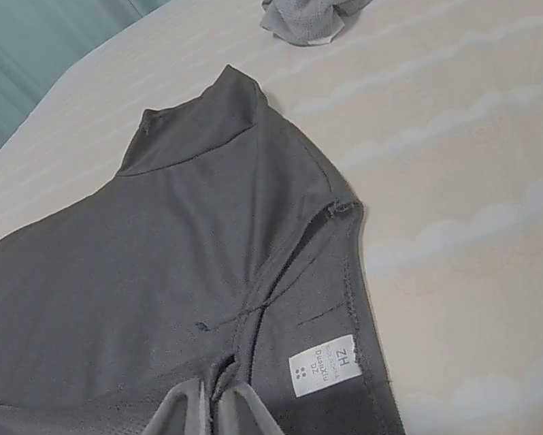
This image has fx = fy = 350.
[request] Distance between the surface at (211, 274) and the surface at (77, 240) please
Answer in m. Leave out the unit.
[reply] 0.176
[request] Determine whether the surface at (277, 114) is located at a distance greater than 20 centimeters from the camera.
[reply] yes
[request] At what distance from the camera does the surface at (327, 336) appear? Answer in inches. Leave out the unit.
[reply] 6.4
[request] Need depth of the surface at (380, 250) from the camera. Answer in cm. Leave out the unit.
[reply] 18.0
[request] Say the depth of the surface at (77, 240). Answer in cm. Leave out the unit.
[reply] 30.4
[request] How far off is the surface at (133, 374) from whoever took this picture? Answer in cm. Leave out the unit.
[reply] 18.7
